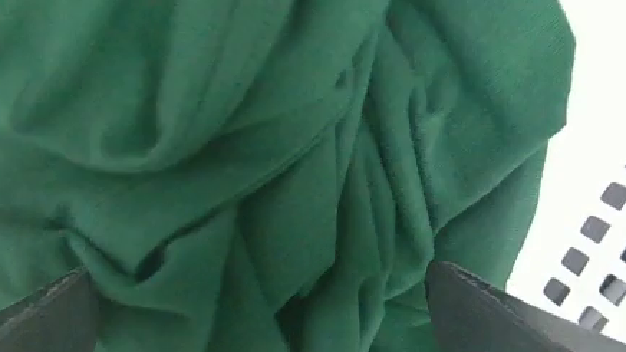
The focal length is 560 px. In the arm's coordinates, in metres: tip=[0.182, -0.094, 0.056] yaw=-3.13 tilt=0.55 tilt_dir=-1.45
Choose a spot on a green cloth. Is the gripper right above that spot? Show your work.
Green cloth: pixel (244, 88)
Spot straight below the gripper: (265, 266)
Offset right in the picture ≈ -0.003 m
Offset up in the picture ≈ 0.049 m
Picture right, in the arm's axes = (cos(yaw), sin(yaw)) = (cos(-3.13), sin(-3.13)) = (-1.000, -0.012)
Picture up, in the arm's axes = (-sin(yaw), cos(yaw)) = (0.012, -1.000)
Move = offset right · picture right + offset up · picture up = -0.003 · (-1.000, -0.012) + 0.049 · (0.012, -1.000) = (0.004, -0.049) m
Goal = tip + move = (0.182, -0.094) + (0.004, -0.049) = (0.186, -0.143) m
Distance to move = √(0.004² + (-0.049)²) = 0.049 m
Lined up (within 0.02 m)? 0.049 ≥ 0.02, so no
